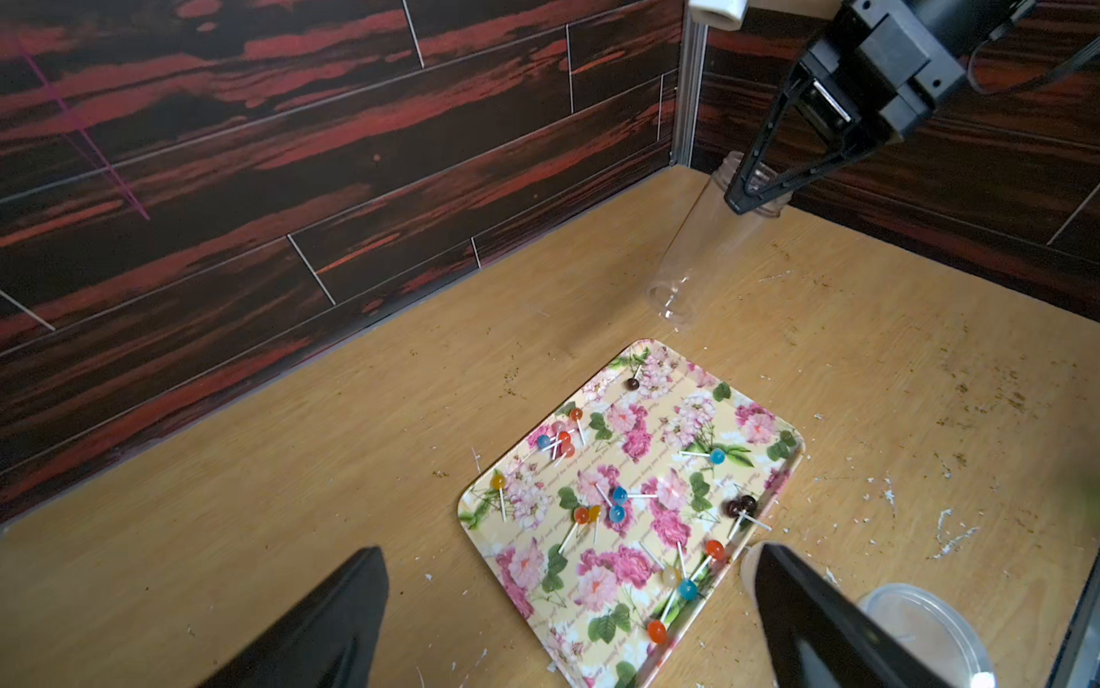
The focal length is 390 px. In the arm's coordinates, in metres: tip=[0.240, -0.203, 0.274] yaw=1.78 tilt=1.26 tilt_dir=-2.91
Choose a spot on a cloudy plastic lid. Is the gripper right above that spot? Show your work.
Cloudy plastic lid: pixel (922, 622)
Where the gripper would land: below the picture
Gap right in the picture ≈ 0.179 m
Gap up in the picture ≈ 0.016 m
Picture right, in the arm's axes = (cos(yaw), sin(yaw)) = (cos(1.78), sin(1.78)) = (-0.208, 0.978)
Picture up, in the arm's axes = (-sin(yaw), cos(yaw)) = (-0.978, -0.208)
Move = gap right * picture right + gap up * picture up = 0.179 * (-0.208, 0.978) + 0.016 * (-0.978, -0.208) = (-0.053, 0.172) m
Target = tip + move = (0.240, -0.203) + (-0.053, 0.172) = (0.187, -0.031) m
Length of the move = sqrt((-0.053)^2 + 0.172^2) = 0.180 m
Lined up (within 0.02 m)? 0.180 >= 0.02, so no
